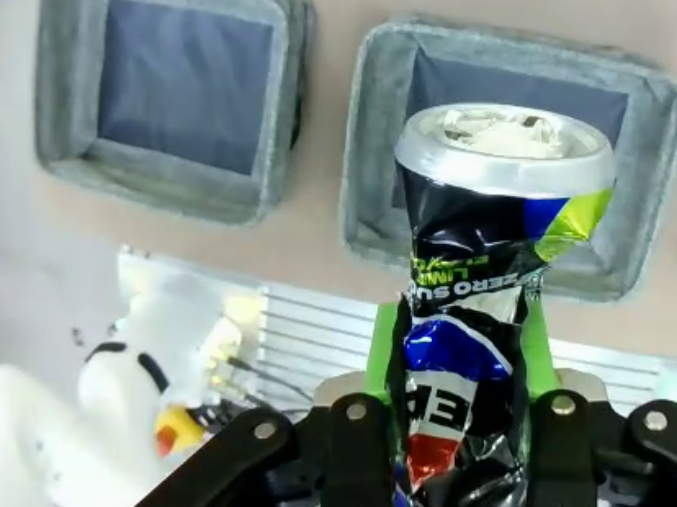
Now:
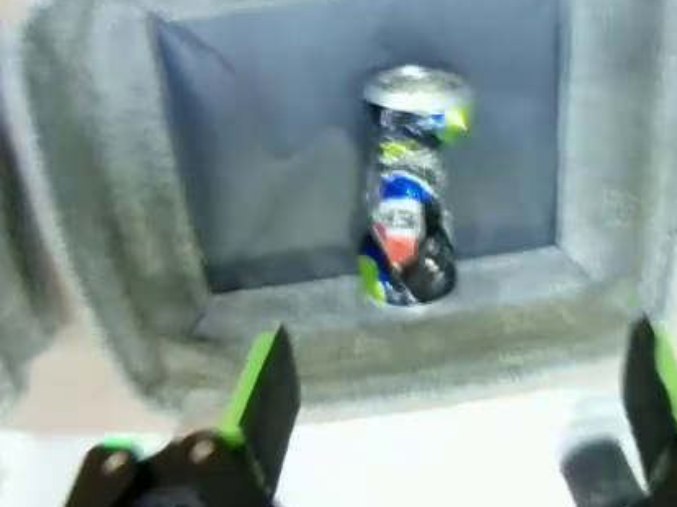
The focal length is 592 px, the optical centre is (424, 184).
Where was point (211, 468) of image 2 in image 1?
on the gripper
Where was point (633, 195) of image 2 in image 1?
[634, 218]
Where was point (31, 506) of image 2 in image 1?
[162, 332]
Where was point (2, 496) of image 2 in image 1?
[137, 320]
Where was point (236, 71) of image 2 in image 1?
[451, 92]
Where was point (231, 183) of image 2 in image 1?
hidden
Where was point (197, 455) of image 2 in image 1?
on the gripper
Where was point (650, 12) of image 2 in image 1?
[663, 123]
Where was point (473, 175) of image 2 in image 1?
hidden
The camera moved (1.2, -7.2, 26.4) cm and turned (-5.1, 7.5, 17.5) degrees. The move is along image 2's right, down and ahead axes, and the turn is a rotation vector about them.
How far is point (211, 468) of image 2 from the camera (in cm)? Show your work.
Match in image 1: it moves with the camera, so can't triangulate
Depth by eye: about 9.1 cm
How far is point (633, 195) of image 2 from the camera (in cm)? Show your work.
Match in image 1: (634, 218)
Lens distortion: too large to triangulate
Depth by eye: about 29.6 cm
